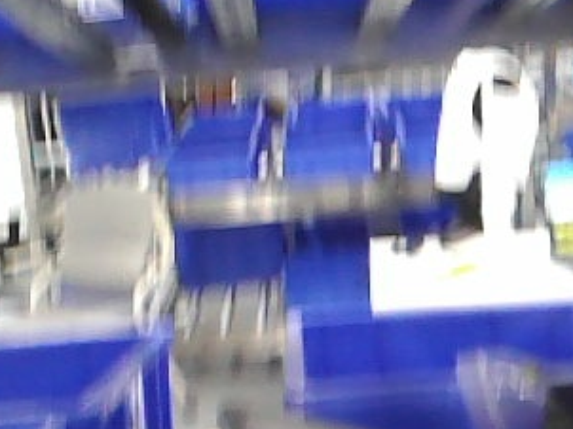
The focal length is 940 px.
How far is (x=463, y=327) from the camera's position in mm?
1129

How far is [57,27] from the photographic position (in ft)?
2.844

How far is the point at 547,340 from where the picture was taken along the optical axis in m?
1.118

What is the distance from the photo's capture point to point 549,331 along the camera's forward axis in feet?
3.672

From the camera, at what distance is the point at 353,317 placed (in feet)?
3.610

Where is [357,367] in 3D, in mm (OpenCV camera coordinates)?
(84, 183, 1134)

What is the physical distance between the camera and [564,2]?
989 mm

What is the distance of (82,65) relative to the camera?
3.317 feet

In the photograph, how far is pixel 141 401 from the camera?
953mm

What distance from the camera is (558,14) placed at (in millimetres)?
991
